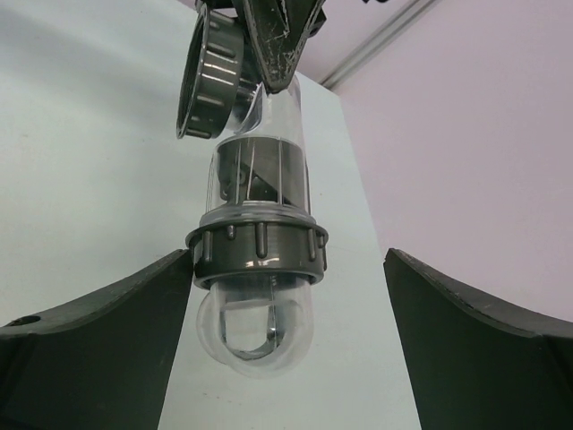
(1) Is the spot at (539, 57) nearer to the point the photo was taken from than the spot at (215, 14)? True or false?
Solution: false
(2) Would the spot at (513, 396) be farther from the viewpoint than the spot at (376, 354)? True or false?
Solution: false
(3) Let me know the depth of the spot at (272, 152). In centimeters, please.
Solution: 15.6 cm
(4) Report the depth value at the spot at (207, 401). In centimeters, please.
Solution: 37.5 cm
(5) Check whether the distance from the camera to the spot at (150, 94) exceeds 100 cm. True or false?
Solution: false
